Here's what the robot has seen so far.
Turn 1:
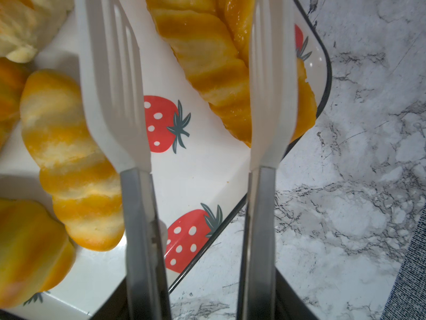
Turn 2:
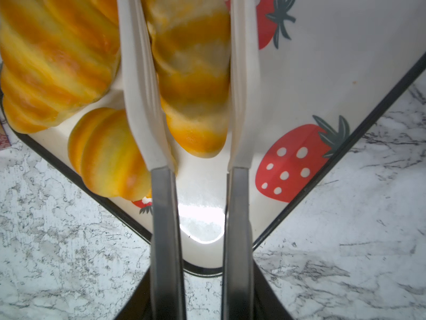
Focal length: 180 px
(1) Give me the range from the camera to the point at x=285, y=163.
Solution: about 15.2 centimeters
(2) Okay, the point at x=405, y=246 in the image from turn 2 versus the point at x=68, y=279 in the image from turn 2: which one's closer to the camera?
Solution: the point at x=405, y=246 in the image from turn 2
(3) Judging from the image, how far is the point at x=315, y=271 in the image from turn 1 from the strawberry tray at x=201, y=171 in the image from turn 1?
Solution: about 22.0 centimeters
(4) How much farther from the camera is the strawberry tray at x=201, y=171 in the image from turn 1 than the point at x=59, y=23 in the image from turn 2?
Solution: 7.2 centimeters
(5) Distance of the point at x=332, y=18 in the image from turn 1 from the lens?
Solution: about 18.5 centimeters
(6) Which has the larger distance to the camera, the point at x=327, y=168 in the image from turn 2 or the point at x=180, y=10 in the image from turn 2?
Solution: the point at x=327, y=168 in the image from turn 2
